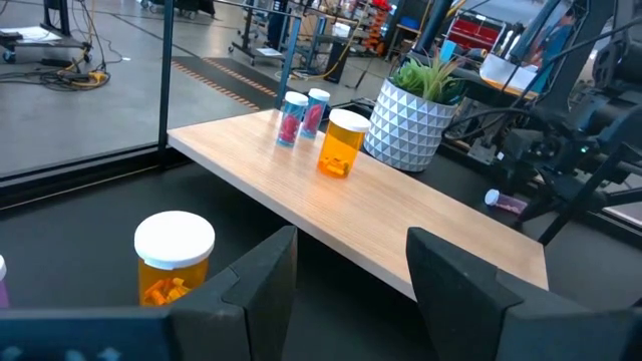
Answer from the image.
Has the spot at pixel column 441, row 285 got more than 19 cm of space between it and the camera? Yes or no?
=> no
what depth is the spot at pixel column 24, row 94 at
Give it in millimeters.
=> about 1671 mm
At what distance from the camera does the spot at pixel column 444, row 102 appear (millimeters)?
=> about 548 mm
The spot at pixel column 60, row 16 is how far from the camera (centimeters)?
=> about 203.7 cm
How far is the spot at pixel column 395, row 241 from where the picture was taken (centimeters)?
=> about 30.6 cm
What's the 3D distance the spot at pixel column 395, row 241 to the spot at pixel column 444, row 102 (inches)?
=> about 13.3 in
